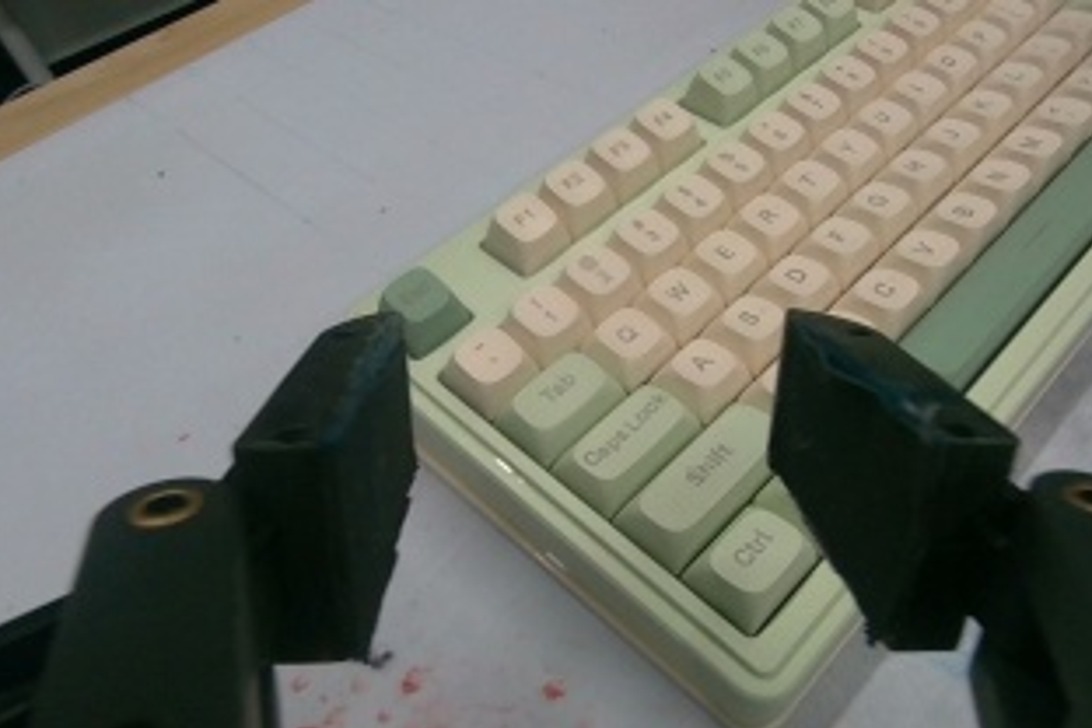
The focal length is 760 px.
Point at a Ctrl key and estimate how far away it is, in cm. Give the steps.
Location: (761, 554)
Opposite edges: (715, 608), (788, 523)
Size in pixels = sqrt((788 - 715)^2 + (608 - 523)^2) = 112 px
True size ≈ 2.2 cm
Depth = focal length * true size / size in pixels = 760 * 2.2 / 112 = 14.9 cm
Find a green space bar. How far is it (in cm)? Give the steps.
Location: (964, 330)
Opposite edges: (1013, 225), (1062, 270)
Size in pixels = sqrt((1062 - 1013)^2 + (270 - 225)^2) = 67 px
True size ≈ 1.6 cm
Depth = focal length * true size / size in pixels = 760 * 1.6 / 67 = 18.1 cm
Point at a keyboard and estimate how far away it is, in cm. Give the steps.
Location: (915, 166)
Opposite edges: (655, 92), (1038, 392)
Size in pixels = sqrt((1038 - 655)^2 + (392 - 92)^2) = 487 px
True size ≈ 13.4 cm
Depth = focal length * true size / size in pixels = 760 * 13.4 / 487 = 20.9 cm
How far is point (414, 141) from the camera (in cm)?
30.1
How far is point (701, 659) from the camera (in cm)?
14.7
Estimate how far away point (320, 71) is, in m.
0.342
